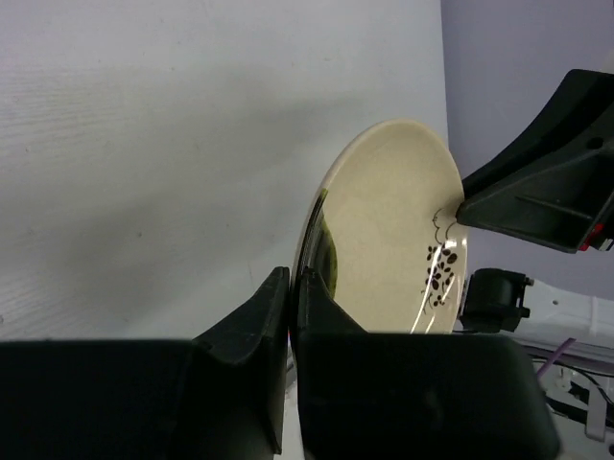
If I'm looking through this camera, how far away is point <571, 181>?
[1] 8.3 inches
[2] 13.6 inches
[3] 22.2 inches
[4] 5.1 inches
[1]
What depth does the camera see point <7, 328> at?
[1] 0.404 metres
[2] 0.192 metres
[2]
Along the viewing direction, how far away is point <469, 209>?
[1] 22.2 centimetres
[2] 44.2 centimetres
[1]
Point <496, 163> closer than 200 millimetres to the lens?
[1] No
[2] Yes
[1]
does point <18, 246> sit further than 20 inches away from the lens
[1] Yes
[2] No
[2]
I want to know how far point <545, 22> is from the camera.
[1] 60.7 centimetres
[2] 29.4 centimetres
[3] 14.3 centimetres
[1]
